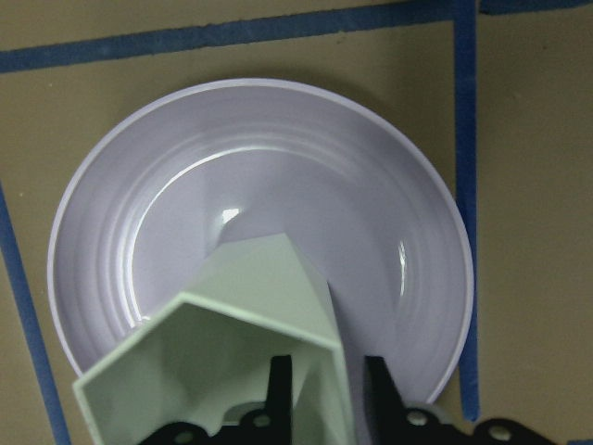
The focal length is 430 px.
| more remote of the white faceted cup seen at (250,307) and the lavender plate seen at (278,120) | the lavender plate |
